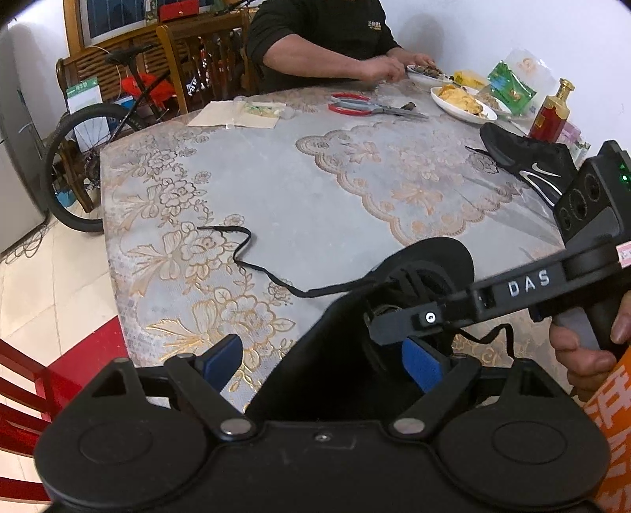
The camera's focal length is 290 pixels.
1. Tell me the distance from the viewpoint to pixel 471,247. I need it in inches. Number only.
13.9
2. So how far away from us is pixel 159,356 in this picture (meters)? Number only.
0.231
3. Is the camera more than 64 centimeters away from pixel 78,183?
yes
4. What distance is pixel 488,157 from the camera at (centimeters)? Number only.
53.3
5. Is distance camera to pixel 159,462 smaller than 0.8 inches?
no
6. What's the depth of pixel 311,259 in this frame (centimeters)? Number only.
31.5
